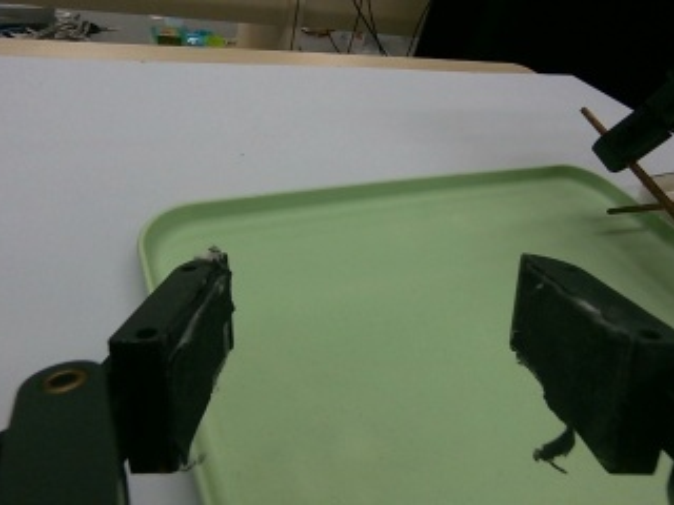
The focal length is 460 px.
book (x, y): book not found
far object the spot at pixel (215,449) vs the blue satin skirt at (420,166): blue satin skirt not found
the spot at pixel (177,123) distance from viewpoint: 34.2 cm
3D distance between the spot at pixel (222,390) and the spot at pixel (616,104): 66.1 cm
